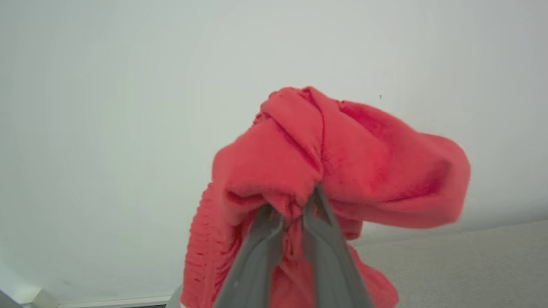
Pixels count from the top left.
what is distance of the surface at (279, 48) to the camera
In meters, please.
0.427 m

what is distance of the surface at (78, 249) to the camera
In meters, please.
0.585 m

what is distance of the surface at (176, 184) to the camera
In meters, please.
0.522 m

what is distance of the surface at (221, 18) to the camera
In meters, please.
0.409 m

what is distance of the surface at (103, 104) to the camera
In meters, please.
0.454 m

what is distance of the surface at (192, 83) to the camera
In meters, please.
0.445 m

